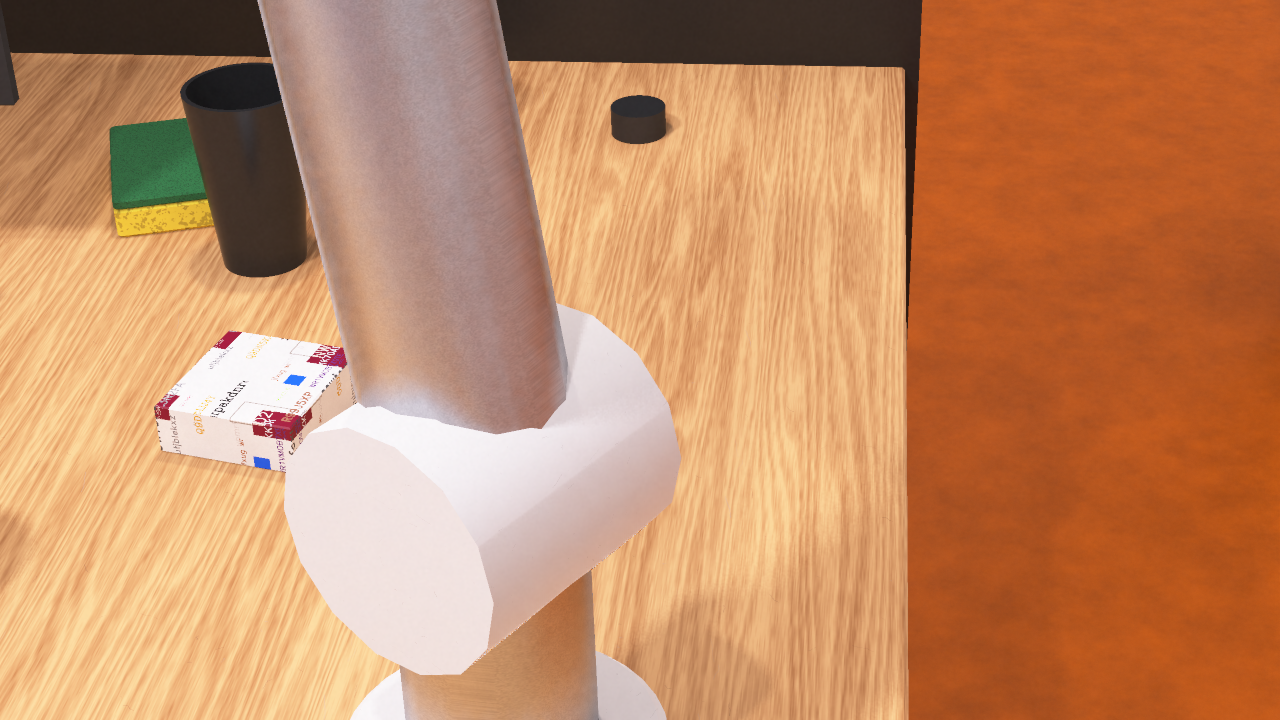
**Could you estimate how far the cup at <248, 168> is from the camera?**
That's 119 cm.

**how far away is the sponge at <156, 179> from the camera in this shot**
129 cm or so.

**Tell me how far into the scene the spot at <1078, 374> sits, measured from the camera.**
It's roughly 260 cm from the lens.

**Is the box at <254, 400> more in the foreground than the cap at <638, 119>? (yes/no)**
Yes.

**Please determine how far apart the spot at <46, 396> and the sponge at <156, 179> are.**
About 21 cm.

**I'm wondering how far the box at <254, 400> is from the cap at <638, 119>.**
Around 40 cm.

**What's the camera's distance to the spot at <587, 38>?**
Its depth is about 148 cm.

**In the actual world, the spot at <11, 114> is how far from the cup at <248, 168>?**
Best guess: 34 cm.

